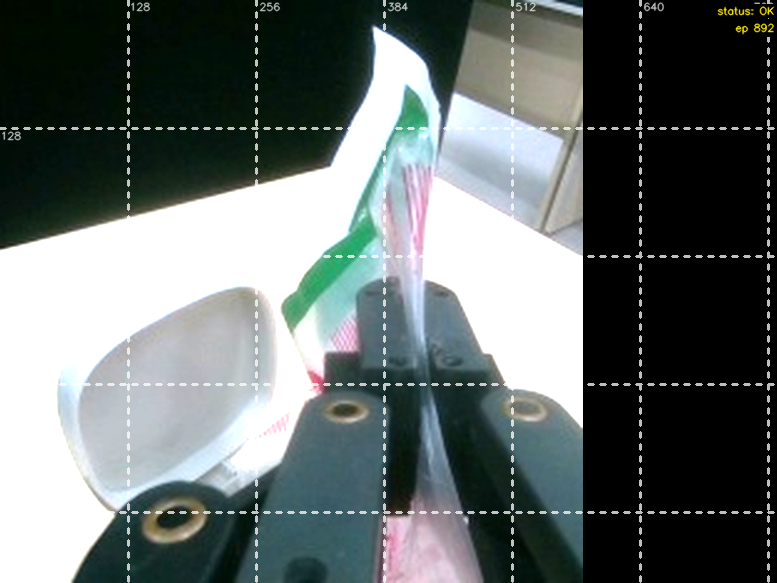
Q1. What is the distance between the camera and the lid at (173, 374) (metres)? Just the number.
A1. 0.169

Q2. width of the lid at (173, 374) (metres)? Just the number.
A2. 0.077

